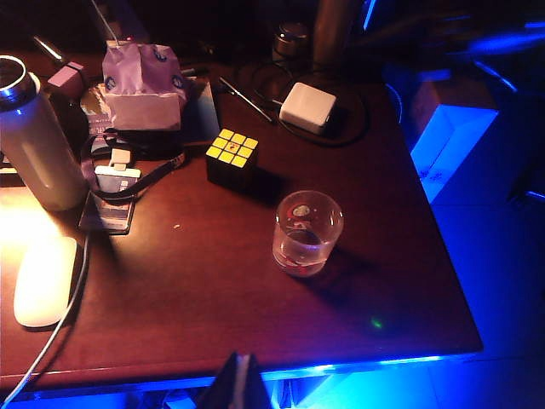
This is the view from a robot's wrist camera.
To crop this photo so the white adapter is cut out but the white mouse stays in, which side should be trimmed: left or right?
Right.
Mirror the photo across its vertical centre line. From the white mouse, which way is the white adapter now, left or right?
Left.
Ranking the objects by how close they appear to the image's bottom edge, closest first, does the white adapter rank above the white mouse?
No.
